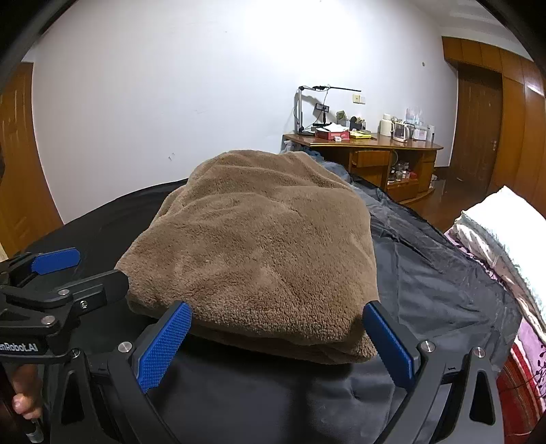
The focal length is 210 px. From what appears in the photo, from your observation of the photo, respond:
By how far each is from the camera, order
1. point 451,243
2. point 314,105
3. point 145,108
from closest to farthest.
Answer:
point 451,243 → point 145,108 → point 314,105

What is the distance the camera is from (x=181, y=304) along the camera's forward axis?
10.3 centimetres

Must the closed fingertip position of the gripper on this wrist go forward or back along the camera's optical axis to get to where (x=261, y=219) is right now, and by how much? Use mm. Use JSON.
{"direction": "forward", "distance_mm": 45}

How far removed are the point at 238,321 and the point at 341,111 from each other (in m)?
2.151

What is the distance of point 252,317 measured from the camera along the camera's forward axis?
12.0 cm

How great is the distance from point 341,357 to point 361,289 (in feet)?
0.165

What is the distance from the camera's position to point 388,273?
0.736ft

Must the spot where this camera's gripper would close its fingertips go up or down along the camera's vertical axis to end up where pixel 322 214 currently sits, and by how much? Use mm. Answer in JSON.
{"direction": "up", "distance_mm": 57}

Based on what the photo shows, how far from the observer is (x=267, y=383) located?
0.139 m

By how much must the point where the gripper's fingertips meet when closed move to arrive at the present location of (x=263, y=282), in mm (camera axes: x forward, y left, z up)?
(4, 8, 8)

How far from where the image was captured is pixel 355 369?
0.141 metres

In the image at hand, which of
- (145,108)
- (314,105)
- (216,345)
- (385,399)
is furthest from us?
(314,105)

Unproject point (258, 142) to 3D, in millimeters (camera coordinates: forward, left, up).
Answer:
(1659, 137, 815)

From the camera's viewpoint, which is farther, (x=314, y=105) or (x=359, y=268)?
(x=314, y=105)

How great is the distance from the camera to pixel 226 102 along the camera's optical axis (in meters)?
1.364

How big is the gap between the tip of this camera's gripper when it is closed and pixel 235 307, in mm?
27

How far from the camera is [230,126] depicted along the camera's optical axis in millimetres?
1492

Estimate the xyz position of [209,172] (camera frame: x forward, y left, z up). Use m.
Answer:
(0.229, 0.076, 0.077)

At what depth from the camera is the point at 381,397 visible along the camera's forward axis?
0.376 feet

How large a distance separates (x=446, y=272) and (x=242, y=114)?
5.618 feet

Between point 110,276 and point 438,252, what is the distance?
0.379m

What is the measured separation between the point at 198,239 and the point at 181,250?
0.017m

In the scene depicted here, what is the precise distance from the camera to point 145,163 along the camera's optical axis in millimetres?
1356

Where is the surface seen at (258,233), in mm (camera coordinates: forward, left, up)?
(164, 12, 4)

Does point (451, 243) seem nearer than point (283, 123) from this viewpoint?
Yes

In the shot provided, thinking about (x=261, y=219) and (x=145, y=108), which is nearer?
(x=261, y=219)

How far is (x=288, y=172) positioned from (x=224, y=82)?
1.559 metres
